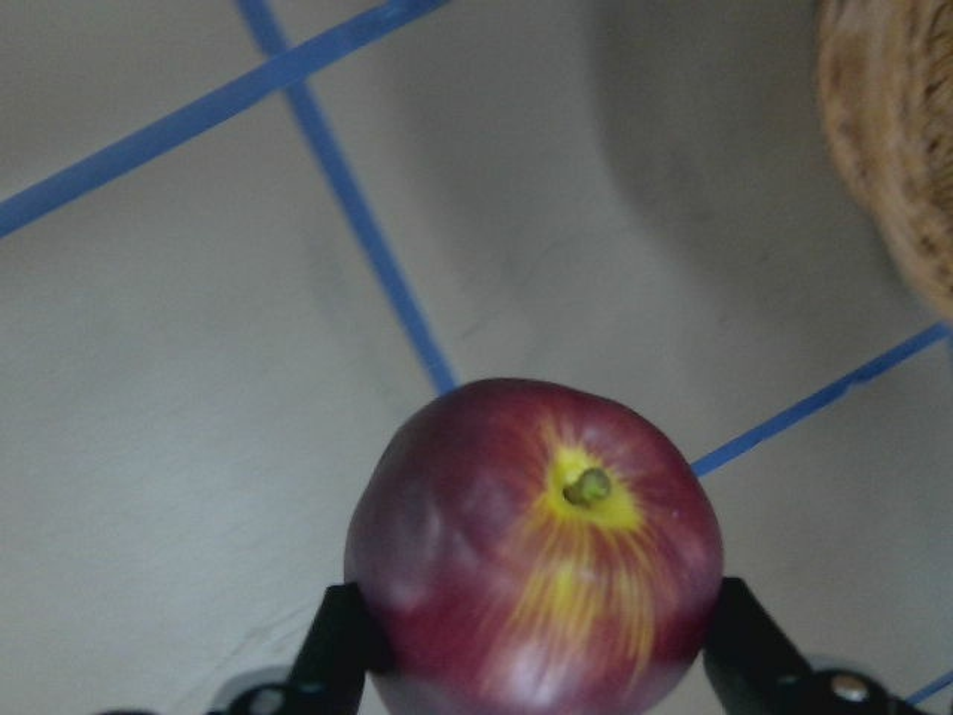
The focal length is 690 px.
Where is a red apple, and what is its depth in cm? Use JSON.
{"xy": [533, 550], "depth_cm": 12.2}
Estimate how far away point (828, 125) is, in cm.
27.9
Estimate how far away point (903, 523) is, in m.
0.383
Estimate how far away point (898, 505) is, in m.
0.378
